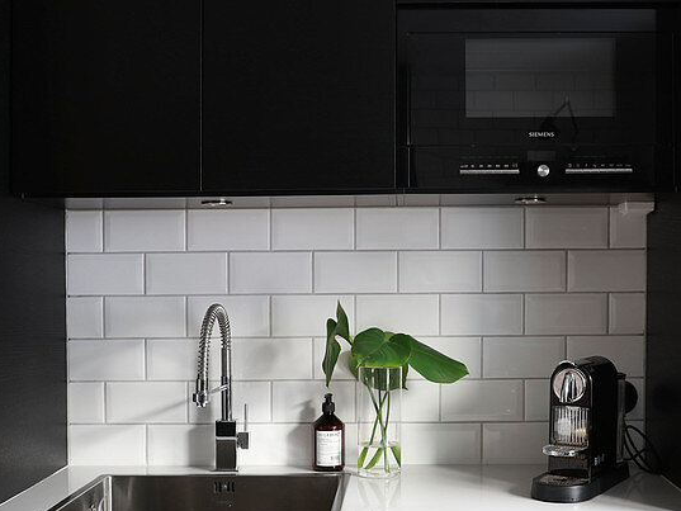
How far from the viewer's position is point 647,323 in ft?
7.23

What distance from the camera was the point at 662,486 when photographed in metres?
1.98

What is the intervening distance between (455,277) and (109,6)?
0.99m

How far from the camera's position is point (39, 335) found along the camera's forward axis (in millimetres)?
2057

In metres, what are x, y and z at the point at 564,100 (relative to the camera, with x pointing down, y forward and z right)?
(-0.31, 1.89, 0.45)

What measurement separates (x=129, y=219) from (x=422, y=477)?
918 millimetres

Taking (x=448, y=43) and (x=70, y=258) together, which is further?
(x=70, y=258)

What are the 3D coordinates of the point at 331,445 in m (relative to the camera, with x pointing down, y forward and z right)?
(0.43, 2.11, -0.02)

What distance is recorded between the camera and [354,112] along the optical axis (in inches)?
73.9

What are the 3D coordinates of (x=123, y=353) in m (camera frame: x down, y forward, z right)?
(0.23, 2.24, -0.52)

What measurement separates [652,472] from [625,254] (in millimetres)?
512

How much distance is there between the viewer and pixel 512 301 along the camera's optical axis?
7.34 ft

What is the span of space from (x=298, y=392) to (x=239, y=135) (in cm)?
68

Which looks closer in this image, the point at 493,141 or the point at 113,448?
the point at 493,141

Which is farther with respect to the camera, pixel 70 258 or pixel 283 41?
pixel 70 258

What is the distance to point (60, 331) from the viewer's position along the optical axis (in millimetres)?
2196

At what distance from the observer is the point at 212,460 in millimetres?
2228

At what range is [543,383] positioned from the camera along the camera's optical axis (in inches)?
88.1

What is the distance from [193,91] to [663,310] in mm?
1120

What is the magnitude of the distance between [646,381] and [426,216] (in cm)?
65

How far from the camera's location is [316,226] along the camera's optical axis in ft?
7.35
